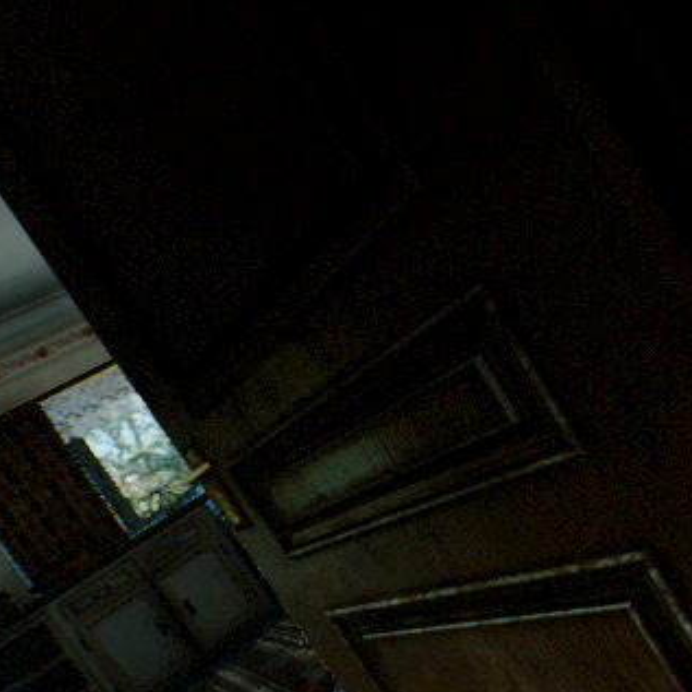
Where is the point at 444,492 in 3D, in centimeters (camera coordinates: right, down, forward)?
(15, 23, 104)

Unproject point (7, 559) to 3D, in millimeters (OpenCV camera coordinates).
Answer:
(-2597, 1707, 5626)

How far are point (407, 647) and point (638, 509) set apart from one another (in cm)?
68

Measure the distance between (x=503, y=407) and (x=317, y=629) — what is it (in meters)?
0.94

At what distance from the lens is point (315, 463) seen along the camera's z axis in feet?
4.10

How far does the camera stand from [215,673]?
4.76 m

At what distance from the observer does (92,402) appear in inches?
249

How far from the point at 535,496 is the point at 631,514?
14cm

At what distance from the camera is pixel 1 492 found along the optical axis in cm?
569

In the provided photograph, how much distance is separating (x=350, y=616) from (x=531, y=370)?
85cm

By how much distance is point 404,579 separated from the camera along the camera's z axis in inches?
47.7

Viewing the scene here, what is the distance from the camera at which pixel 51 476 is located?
583 cm

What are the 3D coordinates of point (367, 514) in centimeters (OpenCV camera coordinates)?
(4, 30, 122)

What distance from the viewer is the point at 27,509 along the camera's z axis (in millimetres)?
5698

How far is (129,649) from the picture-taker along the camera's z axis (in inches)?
198

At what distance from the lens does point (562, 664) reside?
98 centimetres

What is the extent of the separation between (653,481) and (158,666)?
5.13 m
